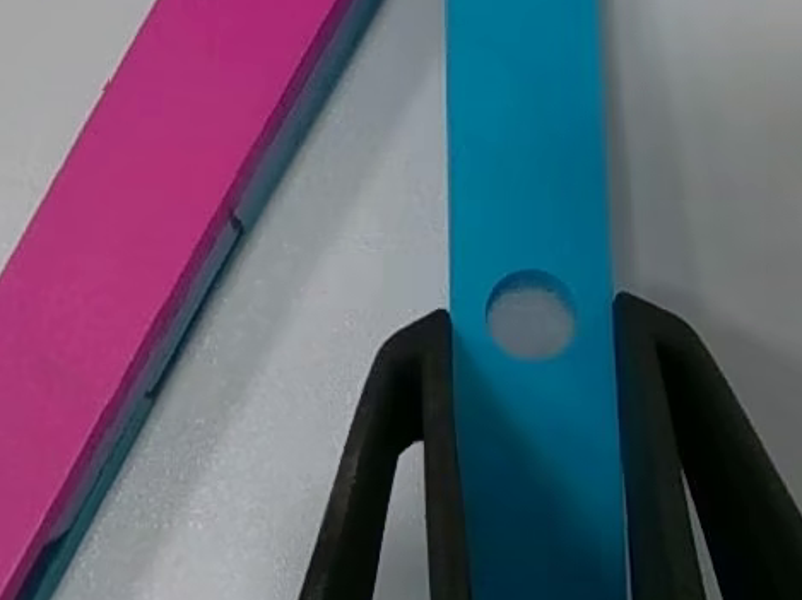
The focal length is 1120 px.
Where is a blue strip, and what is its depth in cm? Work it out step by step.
Position in the image: (525, 47)
Edges: (454, 364), (613, 357)
Size in the image = √((613 - 454)² + (364 - 357)²) = 159 px
True size ≈ 1.8 cm
Distance from the camera = focal length × true size / size in the image = 1120 × 1.8 / 159 = 12.7 cm
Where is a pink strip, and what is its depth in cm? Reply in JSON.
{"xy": [31, 397], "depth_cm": 13.0}
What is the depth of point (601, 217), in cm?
12.6
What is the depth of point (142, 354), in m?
0.130
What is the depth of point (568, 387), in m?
0.123
